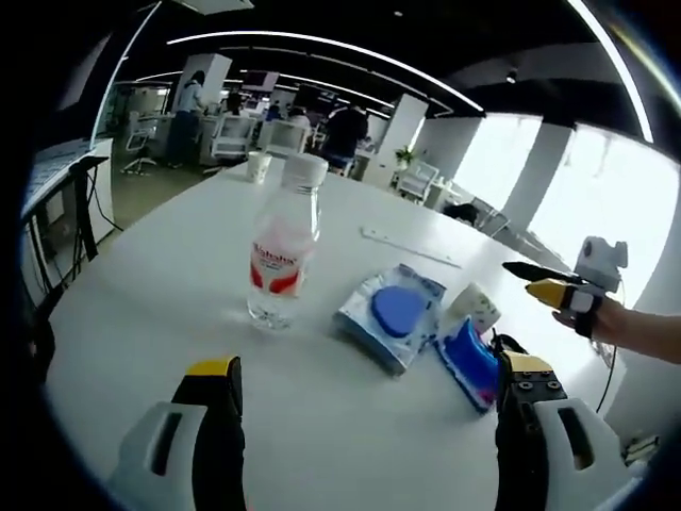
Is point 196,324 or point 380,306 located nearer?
point 196,324

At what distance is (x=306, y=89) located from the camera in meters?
2.49

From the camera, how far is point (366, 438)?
6.21 inches

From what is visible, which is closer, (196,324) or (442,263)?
(196,324)

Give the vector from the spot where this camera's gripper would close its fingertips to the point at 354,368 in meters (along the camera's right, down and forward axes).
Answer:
(-0.005, 0.063, 0.098)

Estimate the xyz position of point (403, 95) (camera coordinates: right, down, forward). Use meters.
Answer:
(1.040, -4.195, 4.446)

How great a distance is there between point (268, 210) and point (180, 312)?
6.32 inches

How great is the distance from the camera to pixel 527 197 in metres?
2.42

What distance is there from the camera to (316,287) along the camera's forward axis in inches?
12.23

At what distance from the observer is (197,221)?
1.047 feet

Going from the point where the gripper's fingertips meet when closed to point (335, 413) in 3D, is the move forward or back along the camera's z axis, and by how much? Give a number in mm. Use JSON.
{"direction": "forward", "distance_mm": 47}

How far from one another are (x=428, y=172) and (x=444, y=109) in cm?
312.5

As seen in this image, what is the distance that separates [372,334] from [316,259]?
17.6 centimetres

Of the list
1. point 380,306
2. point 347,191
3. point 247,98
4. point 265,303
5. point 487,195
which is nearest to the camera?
point 265,303

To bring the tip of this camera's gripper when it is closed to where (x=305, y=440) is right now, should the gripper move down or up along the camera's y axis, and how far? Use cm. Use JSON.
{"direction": "down", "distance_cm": 9.7}

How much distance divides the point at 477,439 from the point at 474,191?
4137 mm

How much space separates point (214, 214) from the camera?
35.9 centimetres

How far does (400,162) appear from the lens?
11.184ft

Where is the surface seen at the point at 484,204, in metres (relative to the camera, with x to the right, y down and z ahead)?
(1.543, -0.726, 2.480)

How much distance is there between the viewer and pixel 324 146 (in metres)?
2.37

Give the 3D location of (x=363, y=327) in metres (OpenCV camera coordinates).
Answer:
(0.001, 0.071, 0.241)

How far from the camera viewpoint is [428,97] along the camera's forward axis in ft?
13.70

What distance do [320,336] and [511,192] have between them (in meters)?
3.55

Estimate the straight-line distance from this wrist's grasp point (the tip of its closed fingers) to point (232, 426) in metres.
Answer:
0.08

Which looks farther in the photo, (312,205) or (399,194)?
(399,194)

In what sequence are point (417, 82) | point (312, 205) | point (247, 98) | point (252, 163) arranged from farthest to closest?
point (417, 82), point (247, 98), point (252, 163), point (312, 205)

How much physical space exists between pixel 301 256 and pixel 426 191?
11.239 feet
